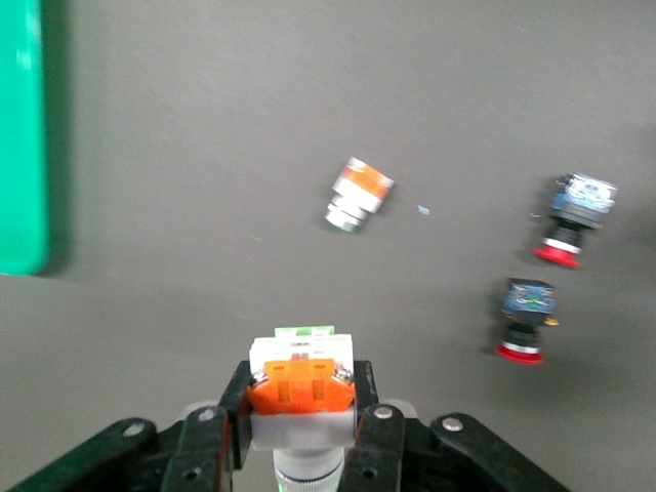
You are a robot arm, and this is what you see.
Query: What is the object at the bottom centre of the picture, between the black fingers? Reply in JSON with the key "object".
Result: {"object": "white and orange switch or push-button part"}
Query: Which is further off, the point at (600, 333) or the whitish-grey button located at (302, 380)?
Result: point at (600, 333)
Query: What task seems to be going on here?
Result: Picking up and sorting electrical switch parts
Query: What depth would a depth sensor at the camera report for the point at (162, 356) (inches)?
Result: 17.3
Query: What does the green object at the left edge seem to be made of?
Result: Plastic
